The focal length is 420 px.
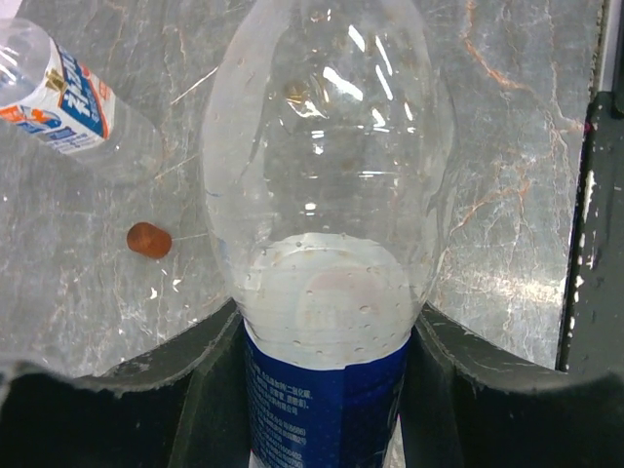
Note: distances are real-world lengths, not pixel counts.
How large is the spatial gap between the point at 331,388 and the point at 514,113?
36.0cm

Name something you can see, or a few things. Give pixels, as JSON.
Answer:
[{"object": "uncapped bottle", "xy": [329, 195]}]

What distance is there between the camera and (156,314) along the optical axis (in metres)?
0.399

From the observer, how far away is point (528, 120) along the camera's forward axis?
0.362 metres

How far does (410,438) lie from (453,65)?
1.244 ft

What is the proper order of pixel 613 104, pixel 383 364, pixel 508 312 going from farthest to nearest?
pixel 613 104
pixel 508 312
pixel 383 364

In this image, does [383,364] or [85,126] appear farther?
[85,126]

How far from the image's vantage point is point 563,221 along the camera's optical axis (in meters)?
0.330

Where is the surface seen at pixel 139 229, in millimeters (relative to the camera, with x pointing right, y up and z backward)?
(-156, 4, -392)

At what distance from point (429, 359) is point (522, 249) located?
0.951 feet

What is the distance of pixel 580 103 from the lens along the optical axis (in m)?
0.354

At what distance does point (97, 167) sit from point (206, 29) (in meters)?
0.207

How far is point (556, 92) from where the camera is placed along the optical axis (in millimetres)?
363

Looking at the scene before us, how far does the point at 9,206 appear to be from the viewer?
0.483 metres

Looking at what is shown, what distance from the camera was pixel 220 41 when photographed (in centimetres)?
47.8

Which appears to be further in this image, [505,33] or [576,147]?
[505,33]

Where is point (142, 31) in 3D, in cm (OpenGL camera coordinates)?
(-20.2, 24.2, -51.2)

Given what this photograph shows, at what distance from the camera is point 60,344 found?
0.415m
